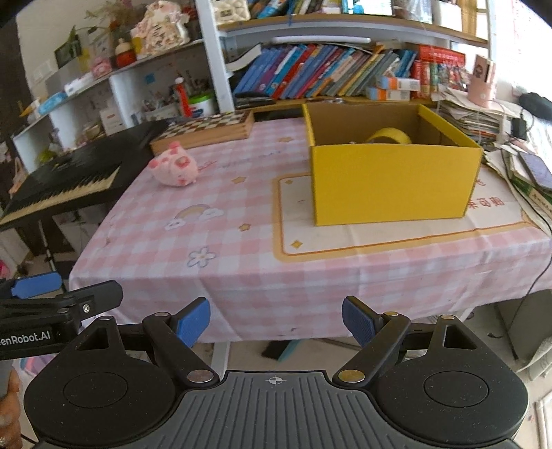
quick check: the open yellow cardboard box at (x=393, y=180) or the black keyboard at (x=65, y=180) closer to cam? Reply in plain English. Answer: The open yellow cardboard box is closest.
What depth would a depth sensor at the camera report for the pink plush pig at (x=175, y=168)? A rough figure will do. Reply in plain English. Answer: Depth: 45 centimeters.
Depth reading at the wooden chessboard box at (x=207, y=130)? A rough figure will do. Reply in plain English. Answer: About 62 centimeters from the camera.
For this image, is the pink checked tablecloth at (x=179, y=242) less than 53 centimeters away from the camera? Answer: Yes.
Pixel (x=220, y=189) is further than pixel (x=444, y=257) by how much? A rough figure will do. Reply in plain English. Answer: Something like 18 centimeters.
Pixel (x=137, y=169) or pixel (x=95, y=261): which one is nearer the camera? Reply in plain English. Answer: Pixel (x=95, y=261) is nearer the lens.
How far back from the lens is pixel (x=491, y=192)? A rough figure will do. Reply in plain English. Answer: Somewhere near 36 centimeters.
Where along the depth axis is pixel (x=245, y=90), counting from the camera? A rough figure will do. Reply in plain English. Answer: I'd estimate 75 centimeters.
